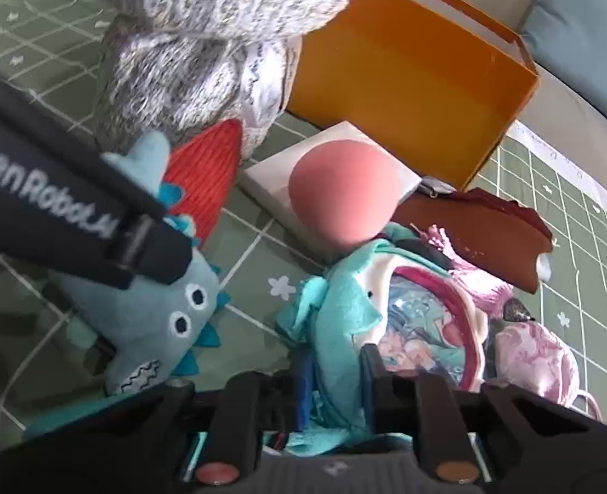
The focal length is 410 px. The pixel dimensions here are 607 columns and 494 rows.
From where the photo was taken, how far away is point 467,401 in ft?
0.292

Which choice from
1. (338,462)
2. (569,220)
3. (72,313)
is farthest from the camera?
(569,220)

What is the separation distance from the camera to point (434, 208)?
265 millimetres

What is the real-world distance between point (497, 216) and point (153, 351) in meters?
0.224

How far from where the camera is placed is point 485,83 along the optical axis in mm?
224

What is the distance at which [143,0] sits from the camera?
0.434 ft

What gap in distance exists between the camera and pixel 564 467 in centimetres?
5.3

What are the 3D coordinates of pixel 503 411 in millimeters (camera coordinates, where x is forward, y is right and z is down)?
(76, 43, 36)

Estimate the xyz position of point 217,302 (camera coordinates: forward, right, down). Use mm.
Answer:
(174, -37, 24)

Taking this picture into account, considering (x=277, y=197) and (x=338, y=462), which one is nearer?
(x=338, y=462)

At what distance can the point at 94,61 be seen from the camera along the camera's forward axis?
0.271m

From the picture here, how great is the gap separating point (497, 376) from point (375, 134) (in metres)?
0.180

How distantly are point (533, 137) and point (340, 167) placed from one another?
43.6 centimetres

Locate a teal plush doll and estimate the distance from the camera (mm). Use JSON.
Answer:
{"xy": [338, 321], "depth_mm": 150}

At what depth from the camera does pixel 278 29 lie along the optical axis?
0.163m

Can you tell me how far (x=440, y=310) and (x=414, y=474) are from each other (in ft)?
0.464

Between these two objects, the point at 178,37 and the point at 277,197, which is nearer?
the point at 178,37

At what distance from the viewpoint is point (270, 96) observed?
0.196 m
